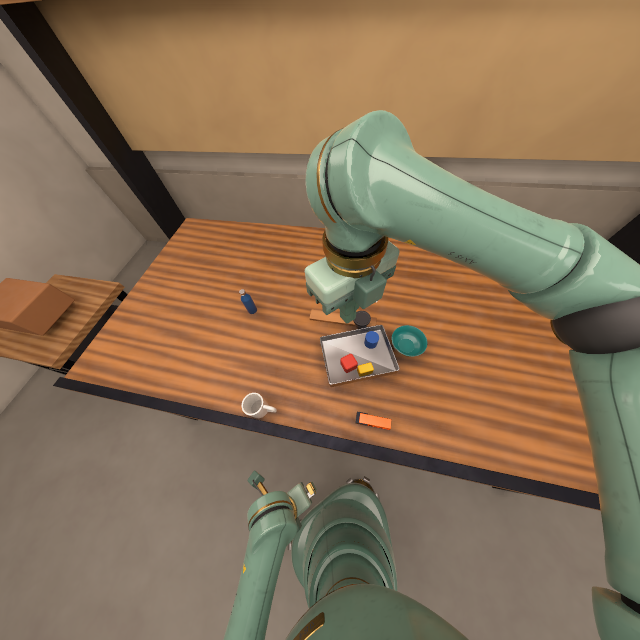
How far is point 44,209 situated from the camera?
5.827 ft

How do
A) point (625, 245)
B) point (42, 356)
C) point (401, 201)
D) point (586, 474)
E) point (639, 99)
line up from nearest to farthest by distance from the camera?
point (401, 201), point (586, 474), point (639, 99), point (42, 356), point (625, 245)

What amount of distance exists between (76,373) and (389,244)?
3.981 feet

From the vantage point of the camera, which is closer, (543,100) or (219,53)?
(543,100)

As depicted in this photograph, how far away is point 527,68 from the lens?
39.00 inches

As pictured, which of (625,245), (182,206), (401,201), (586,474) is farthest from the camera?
(182,206)

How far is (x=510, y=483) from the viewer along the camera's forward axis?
615 mm

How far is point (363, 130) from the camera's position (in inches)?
6.10

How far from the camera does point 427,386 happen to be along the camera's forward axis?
0.772 meters

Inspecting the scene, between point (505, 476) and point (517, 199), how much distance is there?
5.578 ft

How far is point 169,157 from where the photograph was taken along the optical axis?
5.892 ft

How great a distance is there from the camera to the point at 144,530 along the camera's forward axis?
129.6 centimetres

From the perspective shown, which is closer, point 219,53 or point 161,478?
point 219,53

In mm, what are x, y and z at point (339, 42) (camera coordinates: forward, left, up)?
(1033, -87, 1235)

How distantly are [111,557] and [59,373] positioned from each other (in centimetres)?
139.9

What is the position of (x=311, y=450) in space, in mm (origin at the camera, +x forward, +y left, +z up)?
(1443, 53, -811)

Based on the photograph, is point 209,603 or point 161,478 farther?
point 161,478

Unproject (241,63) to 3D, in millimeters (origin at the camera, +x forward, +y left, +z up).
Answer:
(1154, 390, 1275)

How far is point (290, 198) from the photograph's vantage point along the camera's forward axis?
183.3cm

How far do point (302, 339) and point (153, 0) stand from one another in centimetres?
165.3

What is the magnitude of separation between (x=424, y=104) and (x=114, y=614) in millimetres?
2936

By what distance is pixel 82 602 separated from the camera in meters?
1.166

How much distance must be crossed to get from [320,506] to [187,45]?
2.321m
